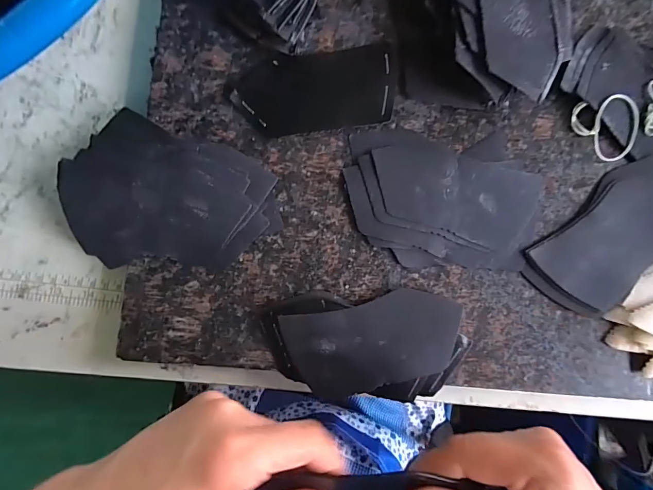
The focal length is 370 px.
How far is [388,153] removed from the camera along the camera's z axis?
11.40 inches

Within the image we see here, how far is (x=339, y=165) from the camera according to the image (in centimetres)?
29.1

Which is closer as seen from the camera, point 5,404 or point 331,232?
point 331,232

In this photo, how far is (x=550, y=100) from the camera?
12.02 inches

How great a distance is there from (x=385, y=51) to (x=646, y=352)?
1.035 feet

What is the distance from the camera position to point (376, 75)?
29.4 cm

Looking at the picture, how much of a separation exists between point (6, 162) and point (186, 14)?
18.7 centimetres

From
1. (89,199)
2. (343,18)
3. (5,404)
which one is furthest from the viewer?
(5,404)

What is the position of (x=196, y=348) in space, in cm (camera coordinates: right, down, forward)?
(-9.8, 7.8, 27.7)

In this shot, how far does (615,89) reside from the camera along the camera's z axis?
0.301 metres

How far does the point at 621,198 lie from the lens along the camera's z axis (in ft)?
0.978

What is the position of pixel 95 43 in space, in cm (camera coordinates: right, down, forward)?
(-19.2, -16.7, 30.4)

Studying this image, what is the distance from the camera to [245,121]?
0.943 feet

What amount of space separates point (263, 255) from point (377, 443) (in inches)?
8.44

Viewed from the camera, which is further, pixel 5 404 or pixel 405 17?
pixel 5 404

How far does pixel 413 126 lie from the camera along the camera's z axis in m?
0.298

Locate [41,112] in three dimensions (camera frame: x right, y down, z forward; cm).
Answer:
(-23.2, -10.8, 29.9)

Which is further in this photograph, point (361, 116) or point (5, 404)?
point (5, 404)

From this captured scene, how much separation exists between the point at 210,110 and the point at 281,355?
19.7 centimetres

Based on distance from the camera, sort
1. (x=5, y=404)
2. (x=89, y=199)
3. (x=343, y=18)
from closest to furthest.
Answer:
(x=89, y=199)
(x=343, y=18)
(x=5, y=404)

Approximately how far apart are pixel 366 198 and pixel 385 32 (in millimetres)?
138

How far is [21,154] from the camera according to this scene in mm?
295

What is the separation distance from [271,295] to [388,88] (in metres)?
0.187
